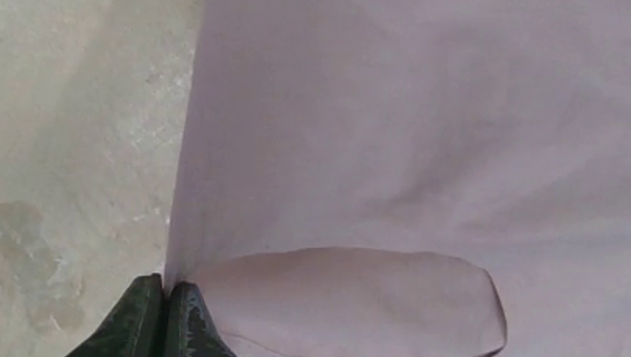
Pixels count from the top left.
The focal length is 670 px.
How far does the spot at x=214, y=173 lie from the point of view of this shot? 214 mm
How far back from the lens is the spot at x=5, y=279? 247 mm
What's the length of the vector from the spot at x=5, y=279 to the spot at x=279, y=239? 111 mm
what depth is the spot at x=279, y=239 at 231 mm
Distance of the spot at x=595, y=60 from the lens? 218 mm
